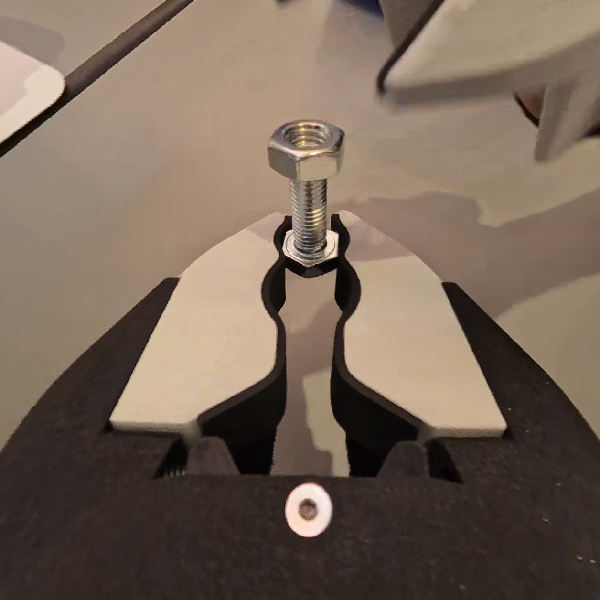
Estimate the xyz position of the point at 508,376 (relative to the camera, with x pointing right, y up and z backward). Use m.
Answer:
(0.039, -0.013, -0.074)

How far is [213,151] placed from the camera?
0.923ft

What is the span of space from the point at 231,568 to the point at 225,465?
14 mm

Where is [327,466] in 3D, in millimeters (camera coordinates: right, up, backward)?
(15, -83, -218)

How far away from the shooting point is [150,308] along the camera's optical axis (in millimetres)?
88

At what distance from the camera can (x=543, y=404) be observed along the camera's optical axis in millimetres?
70

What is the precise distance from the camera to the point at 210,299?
0.297 ft

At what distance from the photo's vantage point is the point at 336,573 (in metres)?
0.050

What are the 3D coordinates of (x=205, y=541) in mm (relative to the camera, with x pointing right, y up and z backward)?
(-11, -28, -52)

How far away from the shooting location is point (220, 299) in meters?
0.090

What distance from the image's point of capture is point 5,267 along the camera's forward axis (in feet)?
0.814

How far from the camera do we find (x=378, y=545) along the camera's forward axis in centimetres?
5.1

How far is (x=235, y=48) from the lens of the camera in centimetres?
31.9
